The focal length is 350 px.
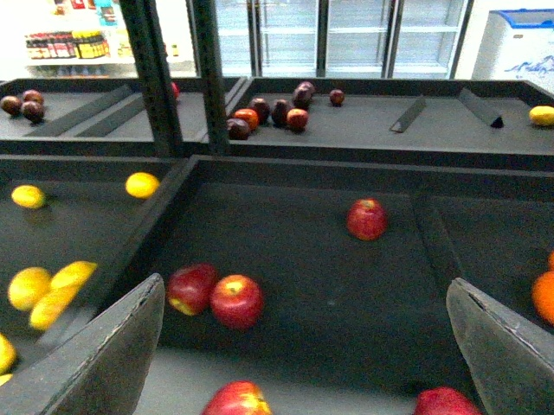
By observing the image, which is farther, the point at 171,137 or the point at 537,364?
the point at 171,137

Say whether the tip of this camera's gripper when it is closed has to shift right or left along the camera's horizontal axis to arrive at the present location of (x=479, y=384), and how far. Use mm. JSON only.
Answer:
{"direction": "right", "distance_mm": 43}

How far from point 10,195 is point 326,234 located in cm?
85.9

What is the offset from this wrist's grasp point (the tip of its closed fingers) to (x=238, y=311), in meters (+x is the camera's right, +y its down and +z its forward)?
(-0.066, 0.129, 0.420)

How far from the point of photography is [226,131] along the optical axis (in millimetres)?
933

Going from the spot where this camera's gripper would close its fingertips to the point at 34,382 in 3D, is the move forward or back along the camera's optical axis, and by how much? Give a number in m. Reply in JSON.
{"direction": "back", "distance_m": 0.040}

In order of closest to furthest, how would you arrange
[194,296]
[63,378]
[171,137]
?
[63,378] → [194,296] → [171,137]

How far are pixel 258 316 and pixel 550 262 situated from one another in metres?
0.56

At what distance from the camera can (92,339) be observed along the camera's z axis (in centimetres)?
7.1

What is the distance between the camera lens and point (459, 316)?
94 millimetres

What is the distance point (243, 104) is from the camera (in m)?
1.45

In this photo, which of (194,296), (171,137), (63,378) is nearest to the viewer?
(63,378)

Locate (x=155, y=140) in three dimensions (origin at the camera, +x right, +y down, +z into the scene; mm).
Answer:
(-326, -191, 921)

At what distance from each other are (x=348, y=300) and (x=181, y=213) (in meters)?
0.44

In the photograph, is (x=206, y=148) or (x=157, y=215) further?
(x=206, y=148)

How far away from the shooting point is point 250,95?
1553 mm

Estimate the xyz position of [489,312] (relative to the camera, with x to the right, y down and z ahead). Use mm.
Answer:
(51, 24, 82)

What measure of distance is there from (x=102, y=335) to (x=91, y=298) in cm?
52.2

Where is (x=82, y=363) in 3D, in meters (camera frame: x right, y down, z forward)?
(-0.037, 0.029, 0.065)

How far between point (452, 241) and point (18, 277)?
2.749ft

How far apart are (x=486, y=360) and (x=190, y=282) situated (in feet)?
1.73

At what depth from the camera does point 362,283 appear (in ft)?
2.10

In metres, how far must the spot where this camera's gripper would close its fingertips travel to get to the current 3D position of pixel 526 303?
0.65

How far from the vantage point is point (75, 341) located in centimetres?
7.0

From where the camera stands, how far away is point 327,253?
2.312 ft

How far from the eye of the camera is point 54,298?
1.806 ft

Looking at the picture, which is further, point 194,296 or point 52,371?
point 194,296
